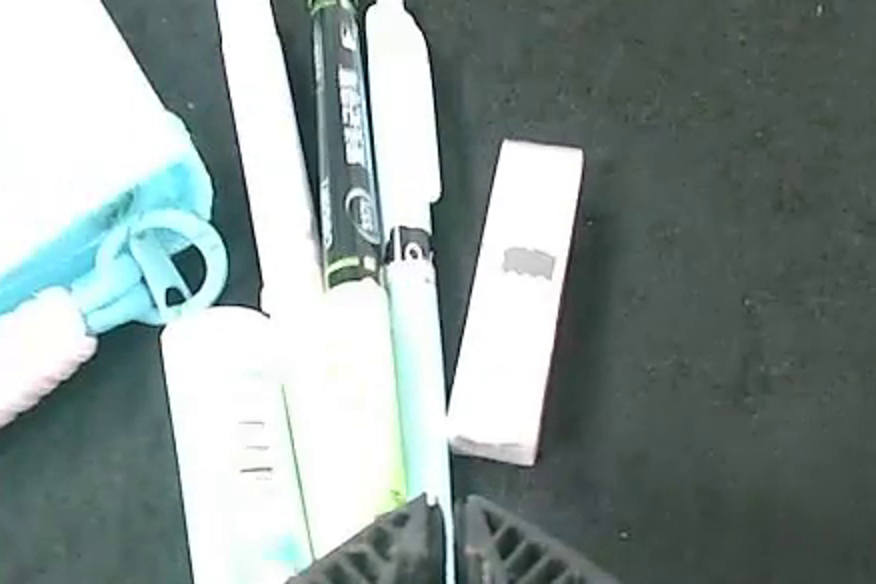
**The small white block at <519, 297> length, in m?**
0.063 m.

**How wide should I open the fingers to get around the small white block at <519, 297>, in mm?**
16 mm.

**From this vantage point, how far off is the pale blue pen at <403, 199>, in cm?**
17.6 cm.

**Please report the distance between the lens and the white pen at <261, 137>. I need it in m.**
0.177 m.

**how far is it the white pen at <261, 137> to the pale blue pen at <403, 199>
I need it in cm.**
3.0 cm.

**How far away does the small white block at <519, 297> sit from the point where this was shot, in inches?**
6.6 in.

